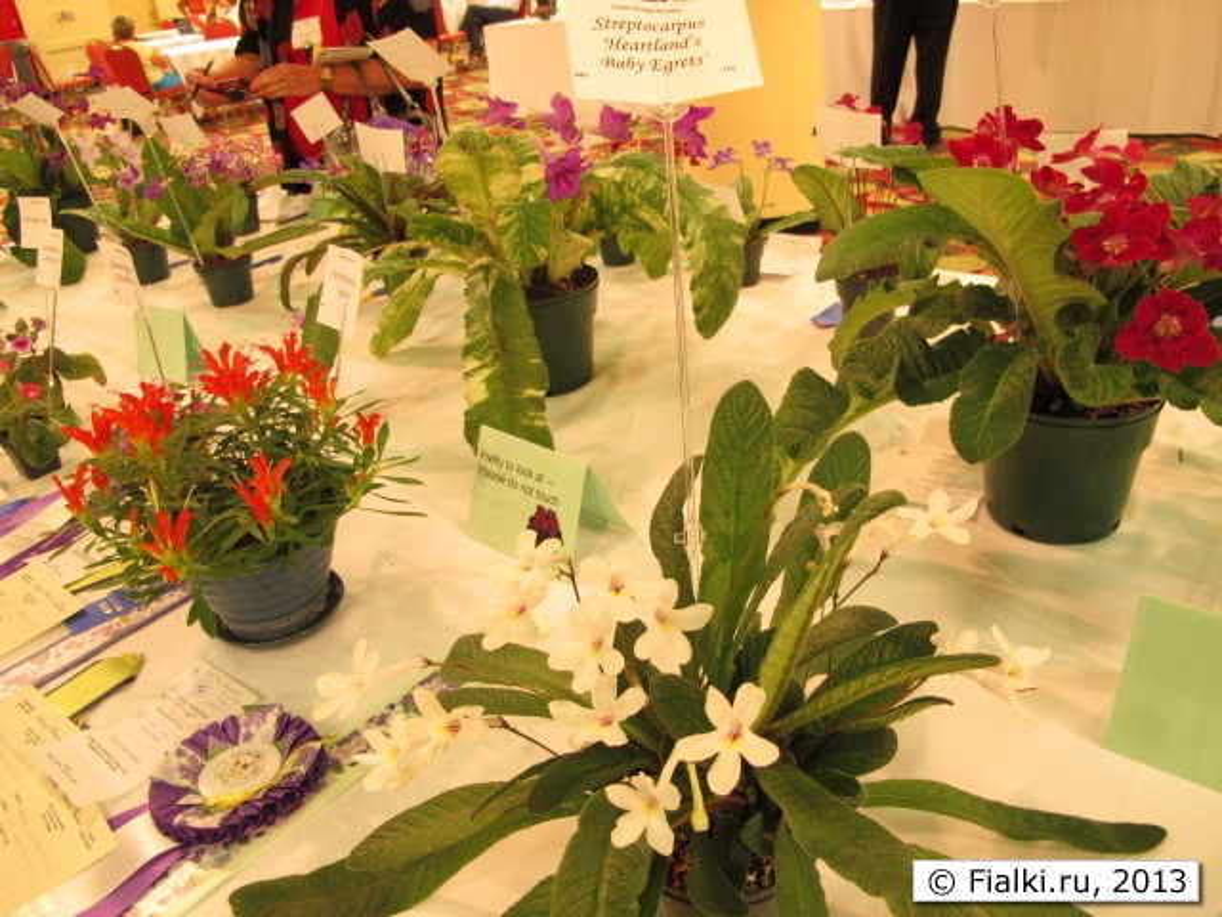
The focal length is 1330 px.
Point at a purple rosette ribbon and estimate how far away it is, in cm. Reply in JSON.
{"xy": [235, 776], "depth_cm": 77.8}
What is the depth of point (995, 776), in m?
0.741
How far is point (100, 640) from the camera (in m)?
0.936
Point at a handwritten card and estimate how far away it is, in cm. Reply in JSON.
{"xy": [140, 736], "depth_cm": 82.7}
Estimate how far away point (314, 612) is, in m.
0.913
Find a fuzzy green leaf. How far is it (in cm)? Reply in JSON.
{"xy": [1014, 818], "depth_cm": 66.3}
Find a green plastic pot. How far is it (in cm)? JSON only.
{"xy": [1068, 476], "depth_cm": 86.8}
